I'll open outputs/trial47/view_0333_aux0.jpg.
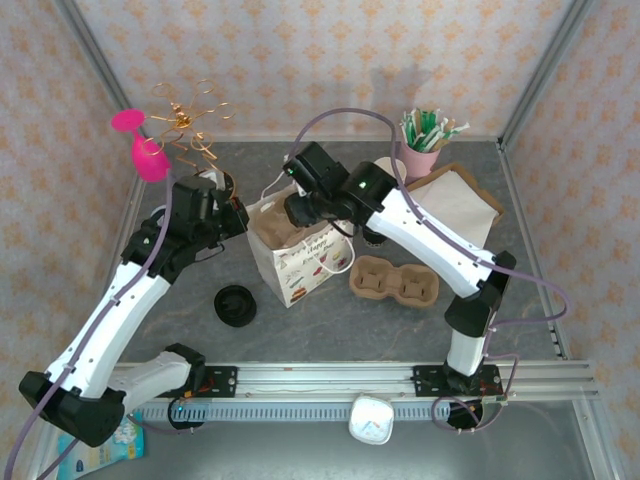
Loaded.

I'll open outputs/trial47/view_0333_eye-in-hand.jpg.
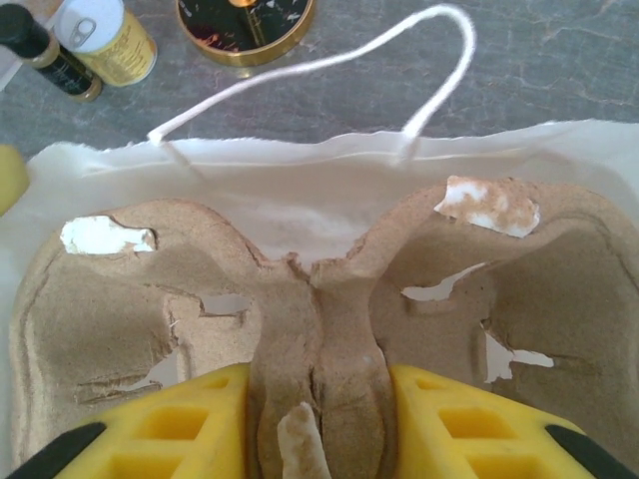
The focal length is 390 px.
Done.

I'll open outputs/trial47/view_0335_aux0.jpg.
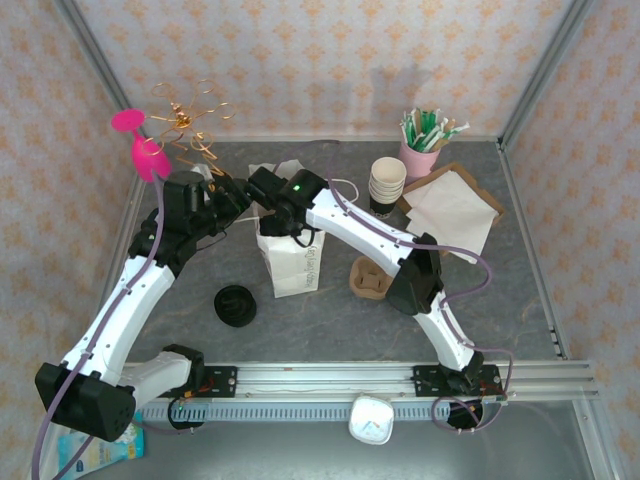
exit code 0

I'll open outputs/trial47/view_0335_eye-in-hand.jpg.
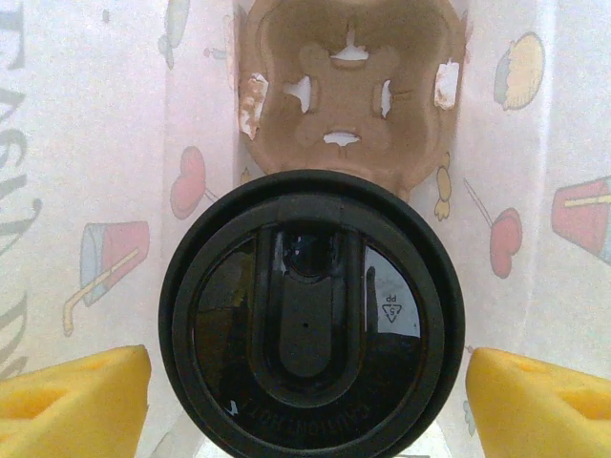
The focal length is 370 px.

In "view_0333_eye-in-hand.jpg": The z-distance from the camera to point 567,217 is 8.9 centimeters.
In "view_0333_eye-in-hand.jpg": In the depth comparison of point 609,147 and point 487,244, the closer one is point 487,244.
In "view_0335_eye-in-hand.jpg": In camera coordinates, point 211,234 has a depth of 10.3 centimeters.
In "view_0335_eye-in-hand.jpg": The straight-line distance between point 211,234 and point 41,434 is 5.6 centimeters.
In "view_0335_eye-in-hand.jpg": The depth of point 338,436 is 9.5 centimeters.
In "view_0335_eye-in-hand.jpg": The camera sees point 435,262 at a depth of 9.8 centimeters.
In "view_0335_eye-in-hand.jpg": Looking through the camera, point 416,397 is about 9.3 centimeters away.
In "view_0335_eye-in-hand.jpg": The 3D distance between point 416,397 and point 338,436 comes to 2.3 centimeters.
